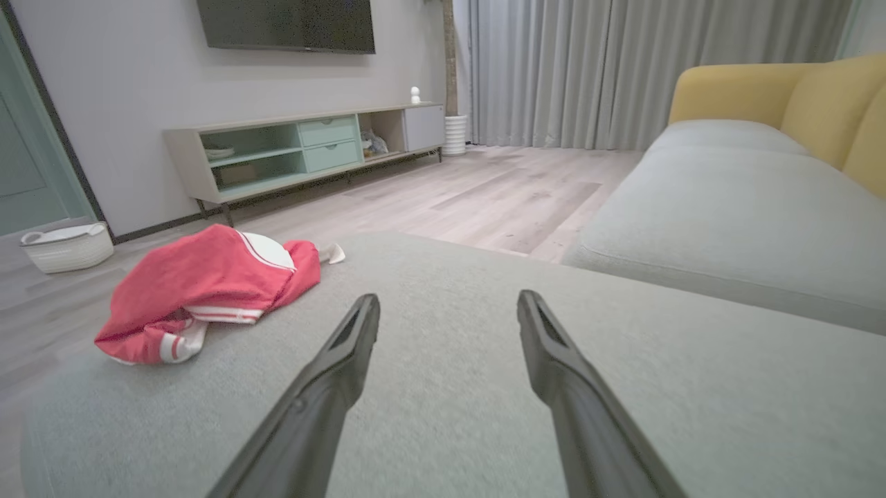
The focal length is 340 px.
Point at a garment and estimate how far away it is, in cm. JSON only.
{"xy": [207, 287], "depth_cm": 32.3}
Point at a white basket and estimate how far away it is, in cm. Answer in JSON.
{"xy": [66, 246], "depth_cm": 139.7}
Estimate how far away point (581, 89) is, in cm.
322.4
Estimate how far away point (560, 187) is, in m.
2.15
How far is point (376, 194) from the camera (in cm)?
224.4
